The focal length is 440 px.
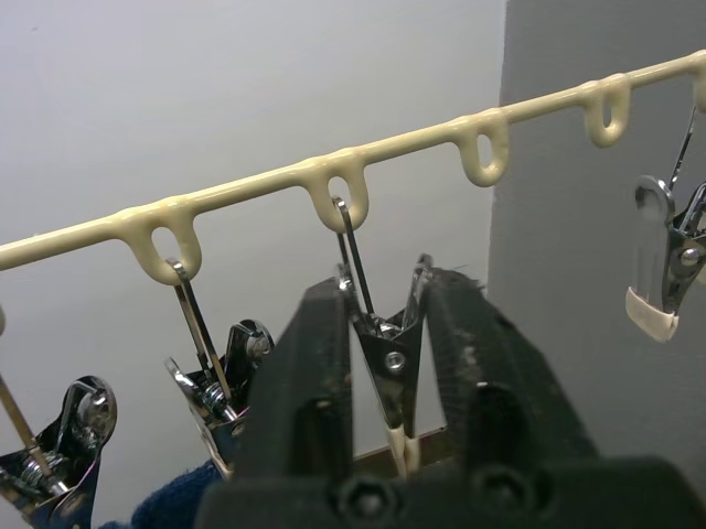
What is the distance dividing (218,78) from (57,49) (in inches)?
8.25

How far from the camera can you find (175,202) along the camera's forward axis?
12.3 centimetres

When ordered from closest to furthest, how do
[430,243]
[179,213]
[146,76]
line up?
[179,213]
[146,76]
[430,243]

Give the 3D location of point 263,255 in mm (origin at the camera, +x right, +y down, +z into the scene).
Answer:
(-172, -18, 767)

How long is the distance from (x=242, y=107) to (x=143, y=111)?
0.472 ft

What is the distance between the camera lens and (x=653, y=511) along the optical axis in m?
0.043

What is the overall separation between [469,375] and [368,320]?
0.039m

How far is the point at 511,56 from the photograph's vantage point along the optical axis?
78.0 cm

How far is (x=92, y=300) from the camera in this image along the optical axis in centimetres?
68.1

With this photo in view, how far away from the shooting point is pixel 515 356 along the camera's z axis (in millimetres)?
74

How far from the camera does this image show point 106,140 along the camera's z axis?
24.75 inches

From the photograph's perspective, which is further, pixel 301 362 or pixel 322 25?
pixel 322 25

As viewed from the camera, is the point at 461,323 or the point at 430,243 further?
the point at 430,243

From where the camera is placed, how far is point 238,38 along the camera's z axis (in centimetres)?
64.5

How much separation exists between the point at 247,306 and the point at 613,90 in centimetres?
70.9

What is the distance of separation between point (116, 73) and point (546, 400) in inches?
28.32

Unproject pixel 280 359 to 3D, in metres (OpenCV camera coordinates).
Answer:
(-0.014, 0.017, 0.076)

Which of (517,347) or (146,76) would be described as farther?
(146,76)

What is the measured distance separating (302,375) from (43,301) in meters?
0.755

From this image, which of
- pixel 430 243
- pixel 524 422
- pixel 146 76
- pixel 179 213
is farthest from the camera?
pixel 430 243

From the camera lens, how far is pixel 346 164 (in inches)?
5.19

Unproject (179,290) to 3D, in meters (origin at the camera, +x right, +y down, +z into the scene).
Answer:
(-0.061, 0.008, 0.144)

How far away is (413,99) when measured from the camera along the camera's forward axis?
0.774 metres
